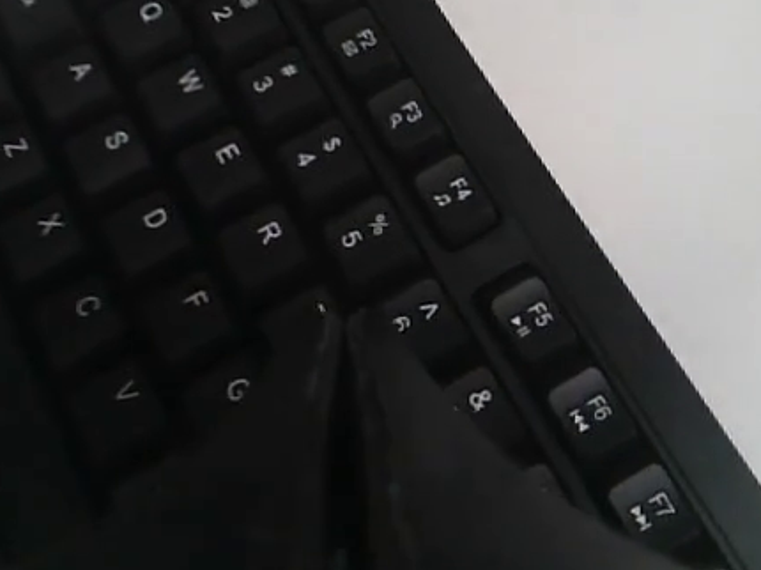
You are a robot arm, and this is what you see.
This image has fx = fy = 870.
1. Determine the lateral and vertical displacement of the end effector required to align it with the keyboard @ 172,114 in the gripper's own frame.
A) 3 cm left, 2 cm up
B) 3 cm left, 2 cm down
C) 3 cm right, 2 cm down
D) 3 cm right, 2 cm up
A
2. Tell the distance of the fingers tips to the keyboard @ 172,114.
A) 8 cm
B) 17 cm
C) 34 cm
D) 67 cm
A
